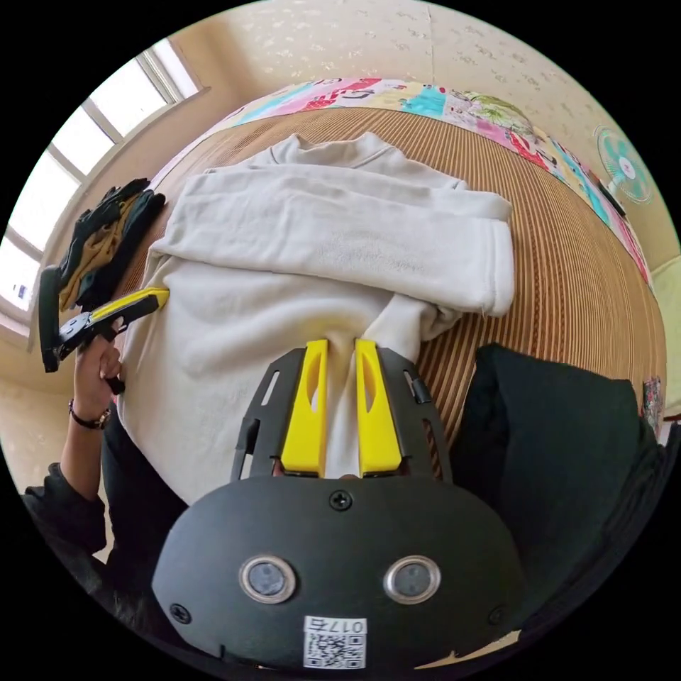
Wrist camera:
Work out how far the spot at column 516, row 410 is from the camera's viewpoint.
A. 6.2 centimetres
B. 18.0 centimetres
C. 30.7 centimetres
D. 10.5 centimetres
D. 10.5 centimetres

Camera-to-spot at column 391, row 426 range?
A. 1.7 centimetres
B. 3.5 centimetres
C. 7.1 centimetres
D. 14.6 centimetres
C. 7.1 centimetres

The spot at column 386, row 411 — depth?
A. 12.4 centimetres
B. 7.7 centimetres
B. 7.7 centimetres

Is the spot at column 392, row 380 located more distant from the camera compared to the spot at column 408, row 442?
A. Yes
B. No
A. Yes

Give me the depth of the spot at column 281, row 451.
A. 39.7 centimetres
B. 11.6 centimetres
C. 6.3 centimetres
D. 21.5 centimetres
C. 6.3 centimetres

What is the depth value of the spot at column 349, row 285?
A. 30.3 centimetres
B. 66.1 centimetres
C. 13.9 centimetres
C. 13.9 centimetres

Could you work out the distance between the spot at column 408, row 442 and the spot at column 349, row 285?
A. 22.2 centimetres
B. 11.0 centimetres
B. 11.0 centimetres

